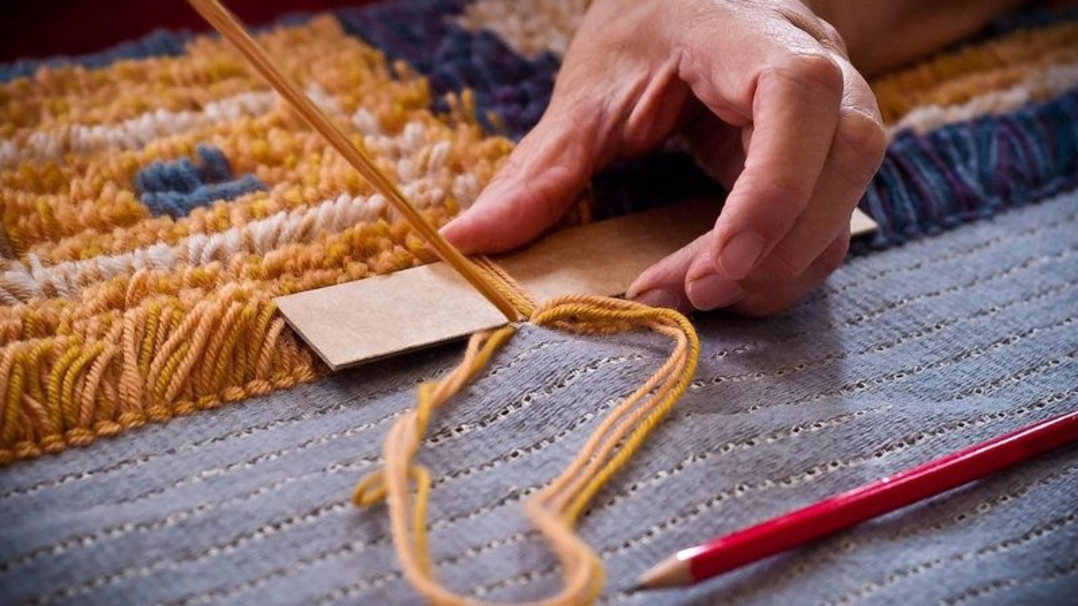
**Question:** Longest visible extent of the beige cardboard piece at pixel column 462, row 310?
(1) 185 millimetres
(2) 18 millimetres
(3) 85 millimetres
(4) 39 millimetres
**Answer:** (1) 185 millimetres

